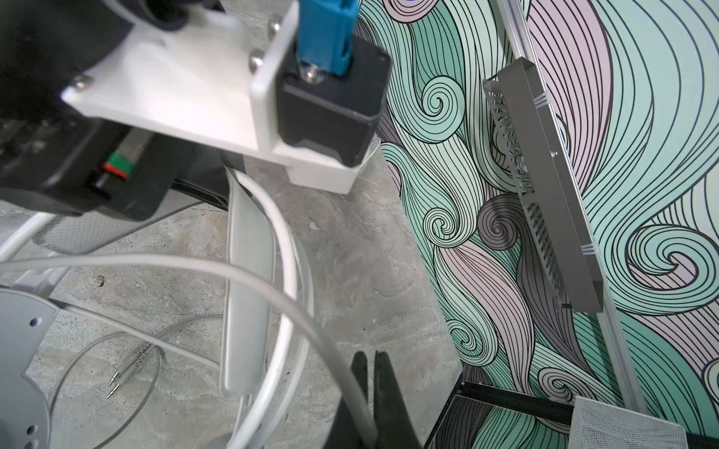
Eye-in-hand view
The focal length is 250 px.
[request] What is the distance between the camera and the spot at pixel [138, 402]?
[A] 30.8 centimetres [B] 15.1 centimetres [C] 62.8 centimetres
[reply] A
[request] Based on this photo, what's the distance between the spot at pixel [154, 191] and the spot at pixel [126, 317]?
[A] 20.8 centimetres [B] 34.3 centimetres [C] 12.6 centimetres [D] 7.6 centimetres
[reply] B
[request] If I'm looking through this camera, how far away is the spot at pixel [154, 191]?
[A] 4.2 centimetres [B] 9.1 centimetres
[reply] B
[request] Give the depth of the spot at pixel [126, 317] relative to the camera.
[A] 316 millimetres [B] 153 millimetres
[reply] A
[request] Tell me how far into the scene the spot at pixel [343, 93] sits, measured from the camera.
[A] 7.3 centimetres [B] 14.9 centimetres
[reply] A
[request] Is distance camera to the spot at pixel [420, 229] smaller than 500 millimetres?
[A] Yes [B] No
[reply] B
